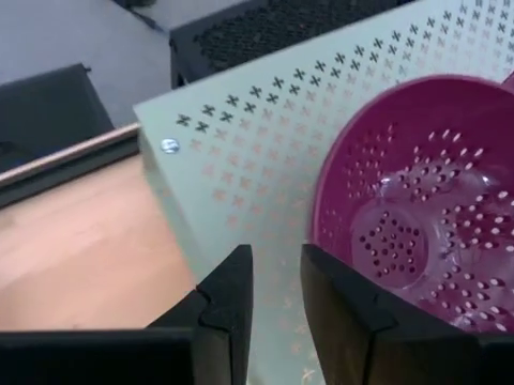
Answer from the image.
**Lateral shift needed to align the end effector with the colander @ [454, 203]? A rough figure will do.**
114 mm right, approximately.

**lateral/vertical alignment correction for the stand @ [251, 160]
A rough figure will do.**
I'd say 6 mm left and 6 mm up.

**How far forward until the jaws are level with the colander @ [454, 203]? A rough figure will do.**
Around 92 mm forward.

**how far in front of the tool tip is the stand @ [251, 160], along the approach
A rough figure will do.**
Close to 97 mm.

